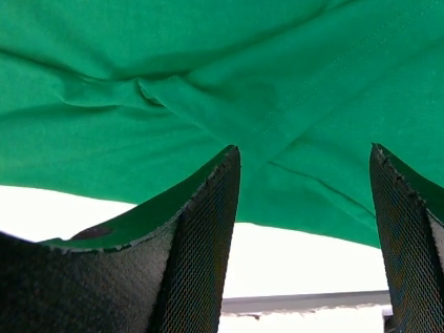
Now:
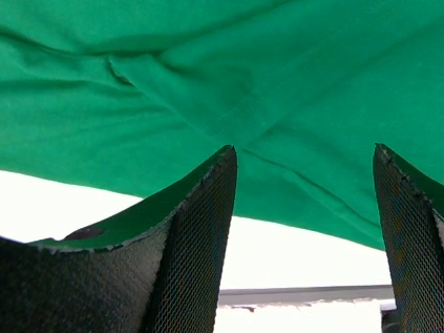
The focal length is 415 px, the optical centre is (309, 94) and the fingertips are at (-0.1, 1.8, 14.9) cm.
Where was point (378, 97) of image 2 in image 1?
[395, 106]
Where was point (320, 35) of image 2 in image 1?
[340, 50]
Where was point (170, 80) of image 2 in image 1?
[198, 99]
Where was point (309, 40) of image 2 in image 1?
[329, 55]
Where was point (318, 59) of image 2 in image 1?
[338, 73]
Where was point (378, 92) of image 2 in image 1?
[395, 102]
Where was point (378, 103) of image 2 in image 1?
[396, 112]
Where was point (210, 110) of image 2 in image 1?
[237, 125]
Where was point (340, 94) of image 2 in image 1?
[360, 104]
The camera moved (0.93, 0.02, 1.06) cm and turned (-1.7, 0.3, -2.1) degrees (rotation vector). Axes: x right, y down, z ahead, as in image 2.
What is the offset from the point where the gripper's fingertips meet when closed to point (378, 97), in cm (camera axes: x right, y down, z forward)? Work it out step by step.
Same point in image 1: (395, 106)
Lens distortion: small
Corrected for the turn = (395, 106) rotated by (1.7, -0.3, 2.1) degrees = (392, 97)
Disparity in x = 392 - 378 = 14 px
Pixels from centre = 392 - 309 = 83 px
Depth = (focal length × move right - pixels from centre × move ahead) / disparity = (415 × 0.93 - 83 × 1.06) / 14 = (385.95 - 87.98) / 14 = 297.97 / 14 = 21.3 cm
Right of the camera = (x - centre x) × depth / focal length = (378 - 309) × 21.3 / 415 = 3.5 cm
Down from the camera = (y - centre y) × depth / focal length = (97 - 94) × 21.3 / 415 = 0.2 cm
From the fingertips = (right, down, depth) - fingertips = (3.5, 0.2, 21.3) - (-0.1, 1.8, 14.9) = (3.6, -1.6, 6.4) cm
Between the fingers? no
